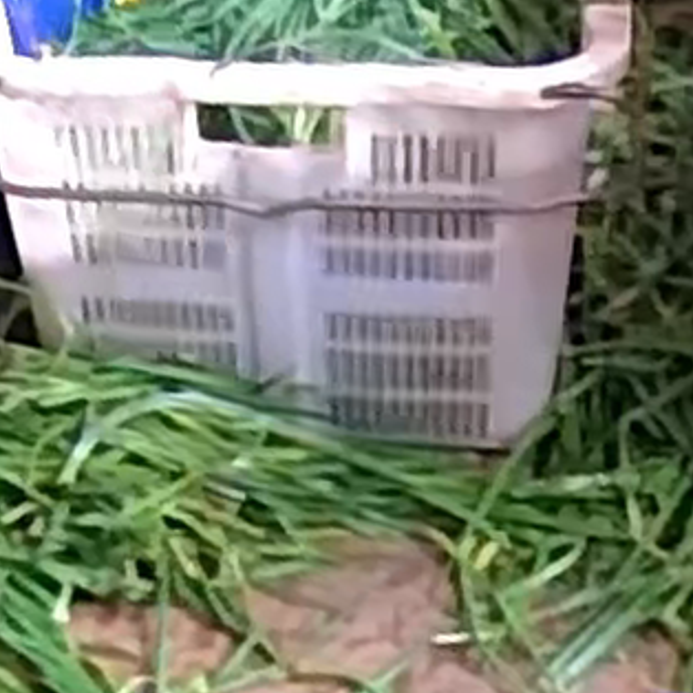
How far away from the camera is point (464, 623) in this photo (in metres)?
1.128

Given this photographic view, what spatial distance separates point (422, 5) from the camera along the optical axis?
1.205 meters

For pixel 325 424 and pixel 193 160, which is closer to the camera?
pixel 193 160

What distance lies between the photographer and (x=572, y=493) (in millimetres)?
1194

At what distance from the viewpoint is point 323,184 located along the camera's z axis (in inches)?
42.47

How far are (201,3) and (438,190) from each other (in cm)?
36.1

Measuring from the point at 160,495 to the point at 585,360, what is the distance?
33.2 centimetres

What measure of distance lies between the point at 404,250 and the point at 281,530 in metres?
0.208

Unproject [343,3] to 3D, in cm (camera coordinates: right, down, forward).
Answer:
(-0.2, -26.1, 127.1)

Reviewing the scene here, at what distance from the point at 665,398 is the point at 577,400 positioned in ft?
0.201

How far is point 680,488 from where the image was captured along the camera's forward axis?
118.5cm

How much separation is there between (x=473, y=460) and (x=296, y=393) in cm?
13.9

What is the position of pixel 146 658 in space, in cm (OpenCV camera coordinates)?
(-12.6, 19.5, 107.9)

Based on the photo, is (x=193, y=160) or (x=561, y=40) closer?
(x=193, y=160)

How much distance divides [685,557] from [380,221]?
0.987ft

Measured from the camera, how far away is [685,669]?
1.114 meters

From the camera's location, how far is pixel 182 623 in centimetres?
110.4

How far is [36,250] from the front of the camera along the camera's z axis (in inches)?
44.74

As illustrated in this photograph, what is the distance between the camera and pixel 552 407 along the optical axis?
4.050 ft

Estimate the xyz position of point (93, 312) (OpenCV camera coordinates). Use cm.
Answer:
(-17.5, -2.3, 116.2)
